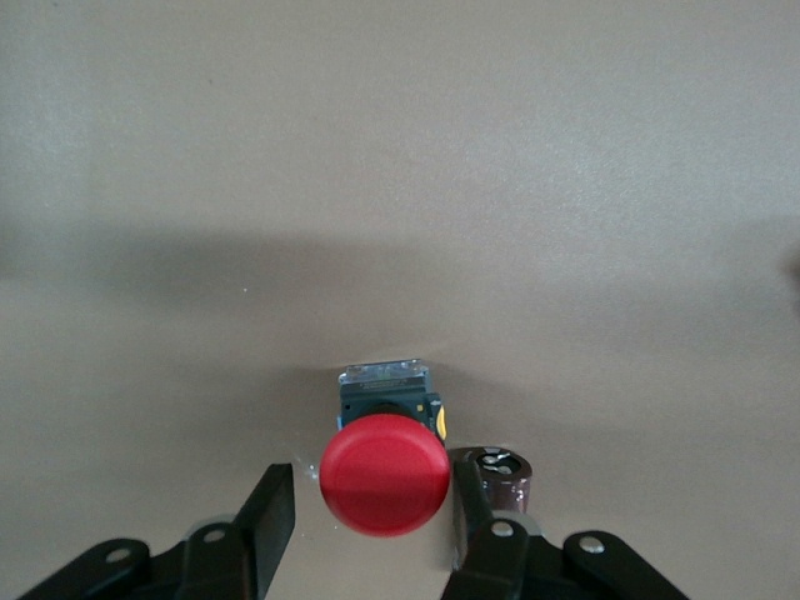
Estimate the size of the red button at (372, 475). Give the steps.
Physical size ≈ 3.6 cm
Endpoints: (320, 475), (449, 475)
Size in the image = 449 − 320 = 129 px
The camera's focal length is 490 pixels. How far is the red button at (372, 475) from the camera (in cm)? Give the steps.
Depth = focal length × physical size / size in the image = 490 × 3.6 / 129 = 13.7 cm
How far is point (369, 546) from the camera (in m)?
0.226
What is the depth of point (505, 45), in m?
0.191
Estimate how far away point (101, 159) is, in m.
0.194
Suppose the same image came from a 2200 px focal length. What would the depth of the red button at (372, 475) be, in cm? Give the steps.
Depth = focal length × physical size / size in the image = 2200 × 3.6 / 129 = 61.4 cm
